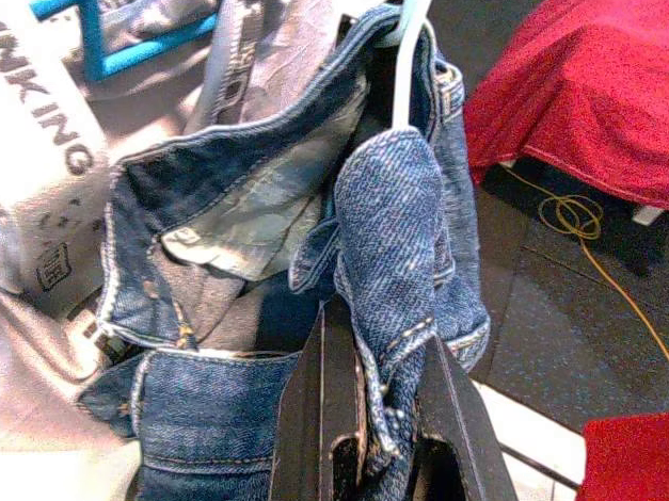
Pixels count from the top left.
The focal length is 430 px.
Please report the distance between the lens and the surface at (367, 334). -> 78 mm
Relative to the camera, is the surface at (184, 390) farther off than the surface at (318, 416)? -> Yes
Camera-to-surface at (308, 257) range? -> 125 mm
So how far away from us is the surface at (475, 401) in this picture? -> 76 mm
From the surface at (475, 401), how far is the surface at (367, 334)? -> 22 mm
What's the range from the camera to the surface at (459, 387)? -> 75 mm
